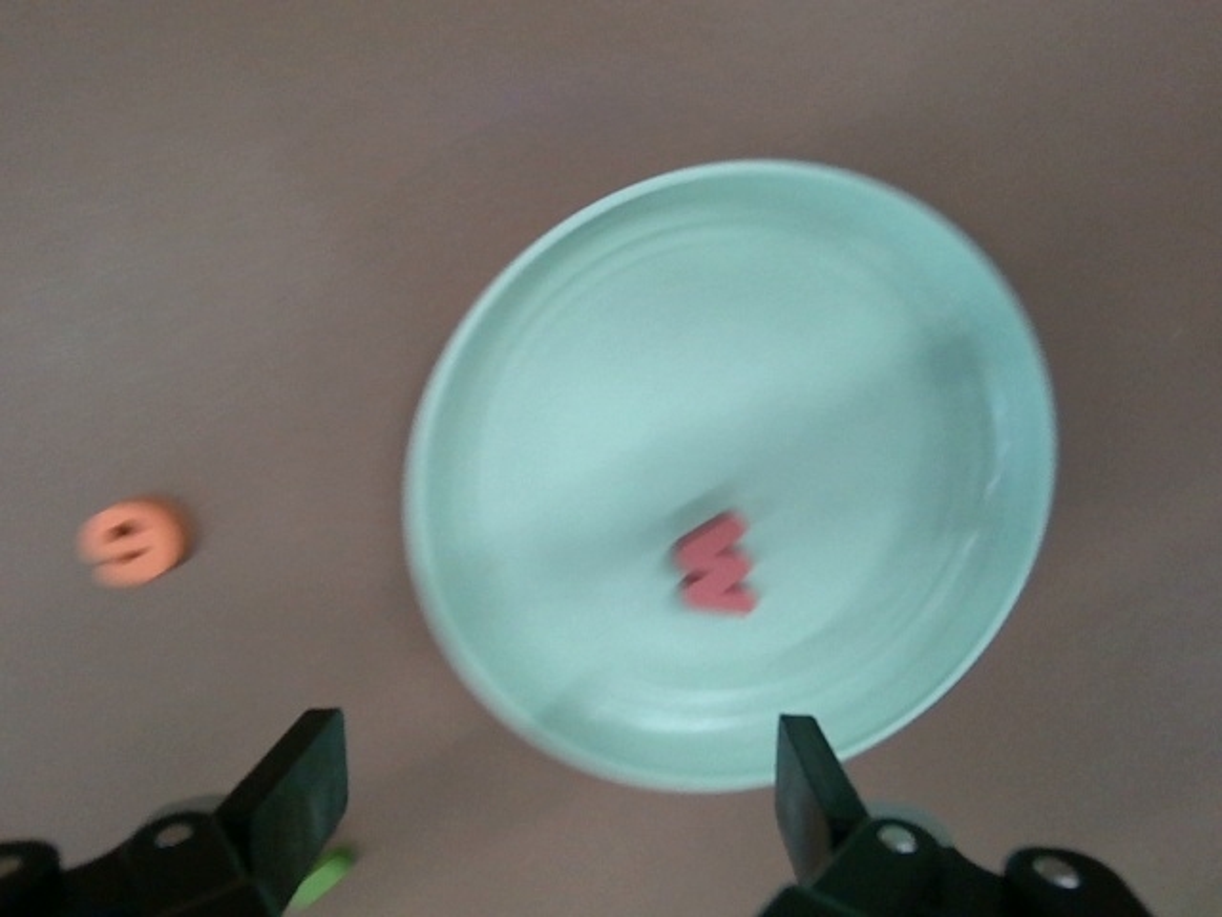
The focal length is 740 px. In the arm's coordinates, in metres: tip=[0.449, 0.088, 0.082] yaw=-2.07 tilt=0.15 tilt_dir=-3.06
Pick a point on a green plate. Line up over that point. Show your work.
Green plate: at (766, 342)
Where the gripper would land: (558, 581)
Gap right in the image ≈ 0.068 m
Gap up in the image ≈ 0.077 m
Image right, in the arm's axes = (cos(yaw), sin(yaw)) = (cos(-2.07), sin(-2.07)) = (-0.479, -0.878)
Image up, in the arm's axes = (-sin(yaw), cos(yaw)) = (0.878, -0.479)
Move = gap right * image right + gap up * image up = 0.068 * (-0.479, -0.878) + 0.077 * (0.878, -0.479) = (0.035, -0.097) m
Goal = tip + move = (0.449, 0.088) + (0.035, -0.097) = (0.484, -0.009) m
Length of the move = sqrt(0.035^2 + (-0.097)^2) = 0.103 m
Already lined up (within 0.02 m)? 0.103 >= 0.02, so no
